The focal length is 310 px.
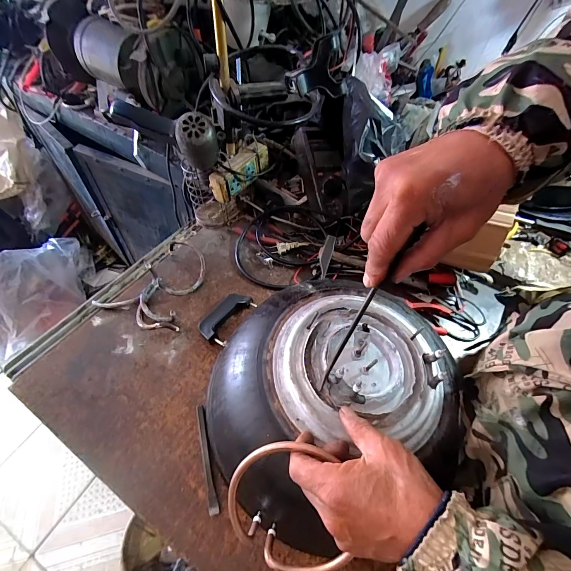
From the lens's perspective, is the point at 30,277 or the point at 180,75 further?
the point at 30,277

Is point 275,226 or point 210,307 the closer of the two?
point 210,307

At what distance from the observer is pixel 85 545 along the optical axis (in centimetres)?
96.5

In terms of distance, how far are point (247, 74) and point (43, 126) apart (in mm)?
723

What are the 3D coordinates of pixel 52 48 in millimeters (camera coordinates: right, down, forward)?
(-589, -600, 788)

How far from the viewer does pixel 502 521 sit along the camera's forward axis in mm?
217

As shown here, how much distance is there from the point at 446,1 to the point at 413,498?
1.141 metres

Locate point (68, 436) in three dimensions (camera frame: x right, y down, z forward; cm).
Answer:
(-29.2, 20.3, 41.9)

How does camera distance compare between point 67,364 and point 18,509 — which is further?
point 18,509

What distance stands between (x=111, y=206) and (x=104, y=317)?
2.267 ft

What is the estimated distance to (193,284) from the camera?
1.887 feet

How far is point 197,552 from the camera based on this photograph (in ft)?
1.171

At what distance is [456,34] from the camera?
2.752 feet

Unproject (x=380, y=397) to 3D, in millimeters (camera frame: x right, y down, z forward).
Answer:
(102, 121, 336)

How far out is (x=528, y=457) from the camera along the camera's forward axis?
286mm

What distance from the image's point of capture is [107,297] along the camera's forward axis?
1.839ft

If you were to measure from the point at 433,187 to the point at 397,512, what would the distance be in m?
0.231

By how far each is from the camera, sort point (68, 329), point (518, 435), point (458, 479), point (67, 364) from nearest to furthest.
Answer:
point (518, 435), point (458, 479), point (67, 364), point (68, 329)

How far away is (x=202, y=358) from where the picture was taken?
1.626ft

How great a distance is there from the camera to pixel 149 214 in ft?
3.172

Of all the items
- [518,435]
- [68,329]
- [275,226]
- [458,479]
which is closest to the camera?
[518,435]

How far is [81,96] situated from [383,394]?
109.2 cm

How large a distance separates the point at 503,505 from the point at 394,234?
0.961 feet
